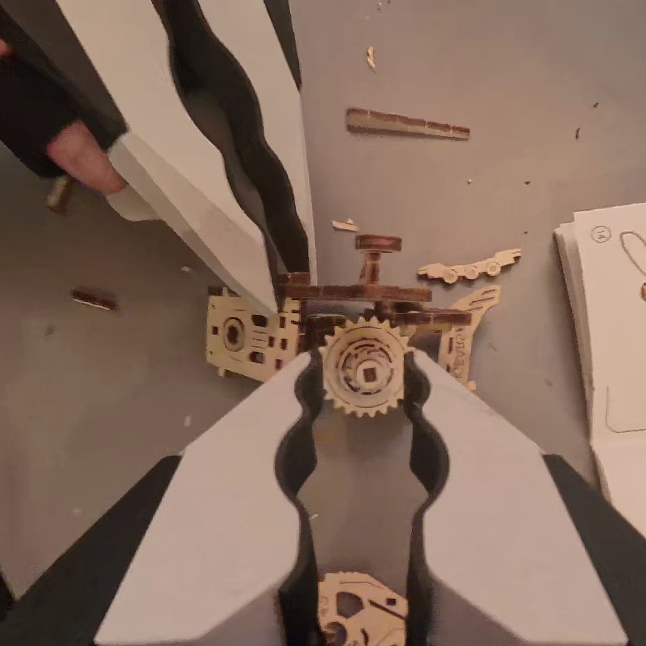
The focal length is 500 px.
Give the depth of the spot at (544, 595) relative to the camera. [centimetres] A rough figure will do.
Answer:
Approx. 6 centimetres.
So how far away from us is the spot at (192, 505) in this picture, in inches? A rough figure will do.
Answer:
Approx. 3 inches.
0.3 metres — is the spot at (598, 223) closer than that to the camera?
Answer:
Yep.
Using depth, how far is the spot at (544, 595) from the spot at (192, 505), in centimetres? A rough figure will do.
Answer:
Approx. 6 centimetres.
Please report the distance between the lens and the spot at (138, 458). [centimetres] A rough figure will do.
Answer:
Approx. 20 centimetres.
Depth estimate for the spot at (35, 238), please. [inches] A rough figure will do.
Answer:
Approx. 10 inches.
